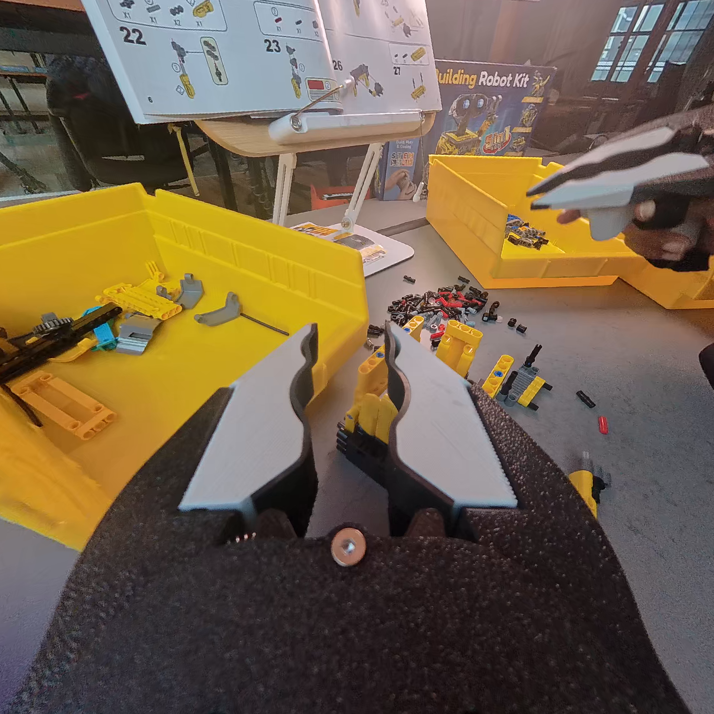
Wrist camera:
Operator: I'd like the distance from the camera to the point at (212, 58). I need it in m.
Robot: That's 0.214 m.
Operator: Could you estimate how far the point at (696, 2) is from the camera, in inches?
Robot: Maybe 144.2 in.
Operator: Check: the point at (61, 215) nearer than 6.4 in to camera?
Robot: No.
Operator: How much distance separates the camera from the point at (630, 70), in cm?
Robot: That's 286.6 cm.
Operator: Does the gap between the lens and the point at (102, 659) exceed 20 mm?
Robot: Yes.
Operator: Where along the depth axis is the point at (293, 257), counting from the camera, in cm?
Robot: The camera is 25.3 cm from the point at (293, 257).
